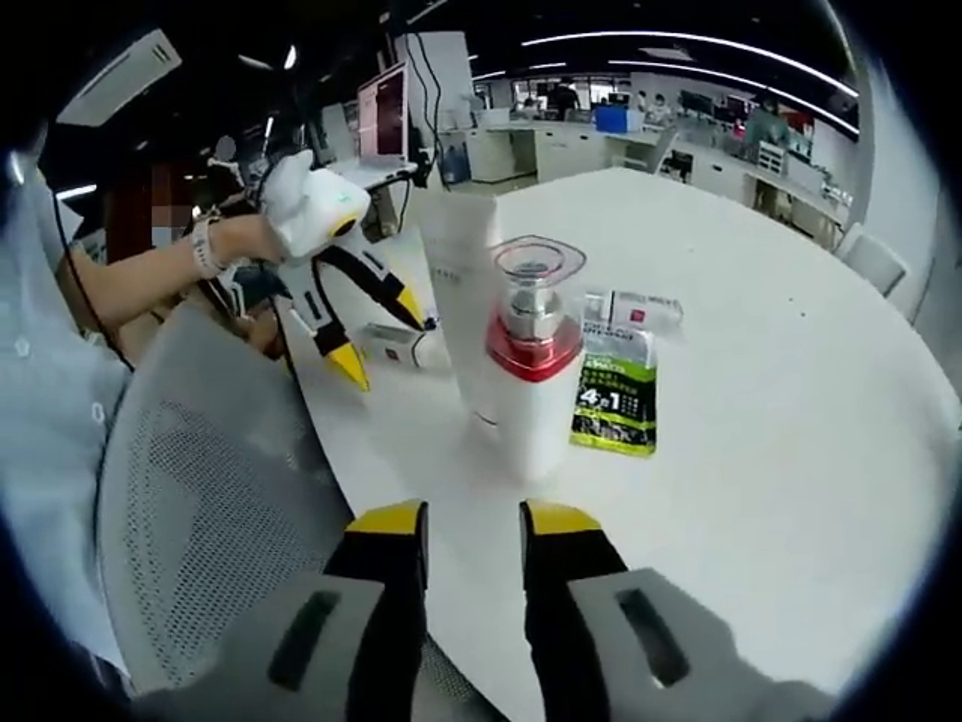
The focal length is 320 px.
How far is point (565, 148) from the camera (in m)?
2.226
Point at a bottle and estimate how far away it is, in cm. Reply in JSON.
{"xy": [535, 342], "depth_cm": 12.8}
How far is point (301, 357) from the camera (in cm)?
36.5
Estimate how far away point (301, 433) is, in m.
0.293
